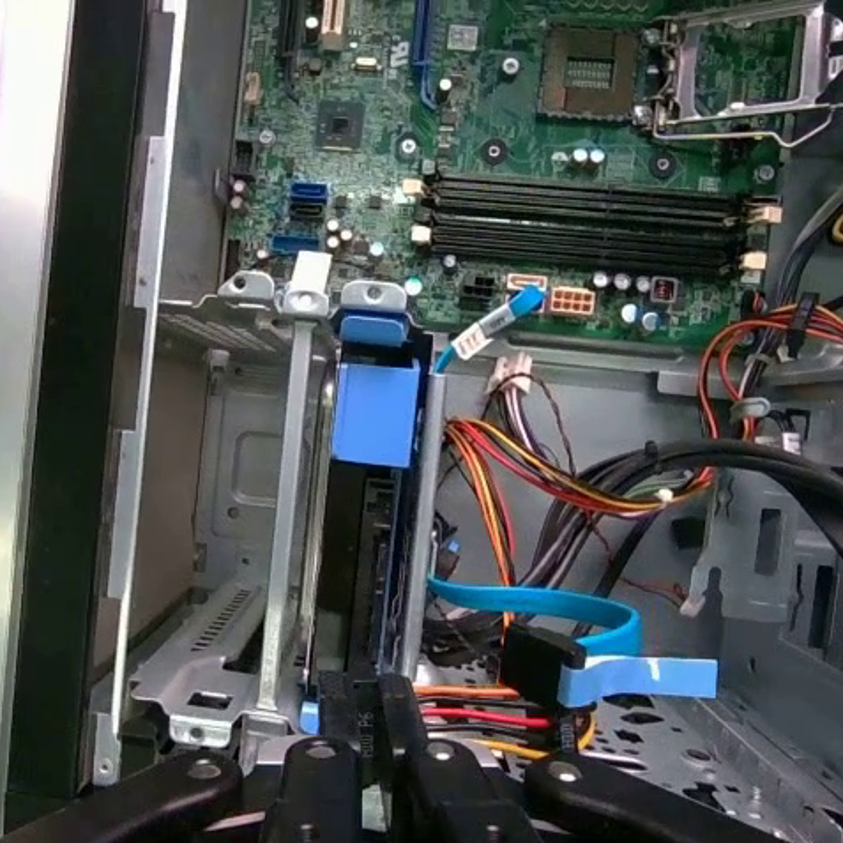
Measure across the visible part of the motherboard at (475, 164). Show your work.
True size ≈ 24.6 cm
Edge pixels: (233, 153), (779, 178)
Apparent size = √((779 − 233)² + (178 − 153)²) = 547 px
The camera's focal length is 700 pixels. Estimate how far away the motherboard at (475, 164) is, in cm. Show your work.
Depth = focal length × true size / apparent size = 700 × 24.6 / 547 = 31.5 cm
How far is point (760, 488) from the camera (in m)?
0.27
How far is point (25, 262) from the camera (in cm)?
36.1
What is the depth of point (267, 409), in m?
0.35
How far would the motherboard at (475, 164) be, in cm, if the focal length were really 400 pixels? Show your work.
Depth = focal length × true size / apparent size = 400 × 24.6 / 547 = 18.0 cm
